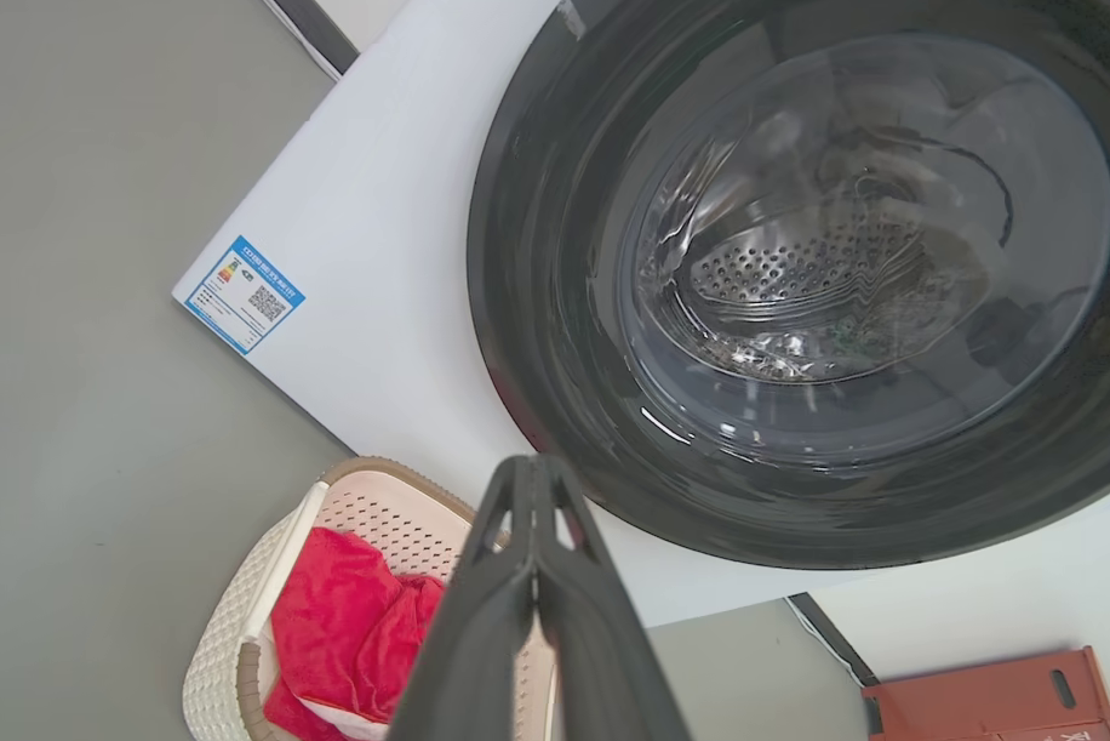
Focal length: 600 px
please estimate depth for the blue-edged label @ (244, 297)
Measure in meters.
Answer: 0.514 m
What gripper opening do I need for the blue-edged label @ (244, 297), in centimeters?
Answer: 7.0 cm
